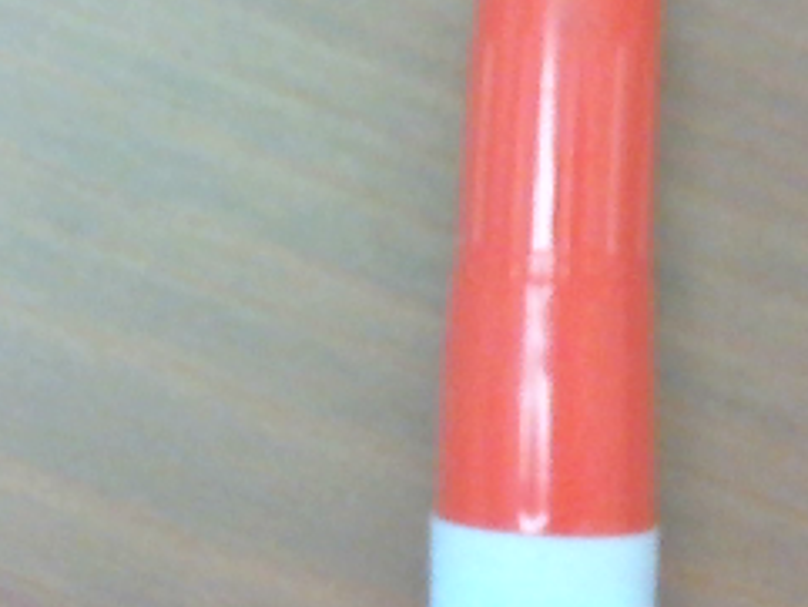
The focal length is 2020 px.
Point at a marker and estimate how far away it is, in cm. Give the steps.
Pixel: (544, 534)
Endpoints: (442, 455), (653, 457)
Size in pixels = √((653 - 442)² + (457 - 455)²) = 211 px
True size ≈ 1.4 cm
Depth = focal length · true size / size in pixels = 2020 · 1.4 / 211 = 13.4 cm
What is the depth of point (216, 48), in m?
0.150
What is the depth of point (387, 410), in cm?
15.1
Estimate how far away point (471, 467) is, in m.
0.139
